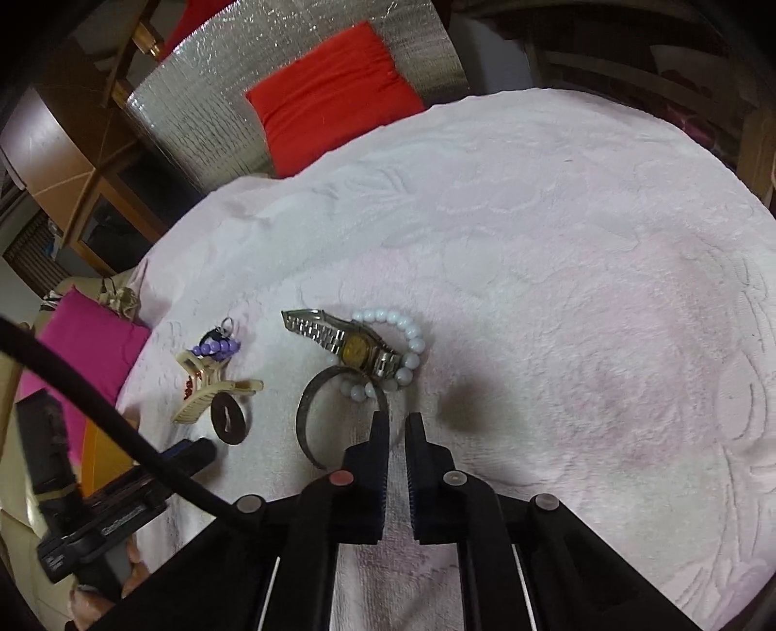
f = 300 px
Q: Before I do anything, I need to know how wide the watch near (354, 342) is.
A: 0.024 metres
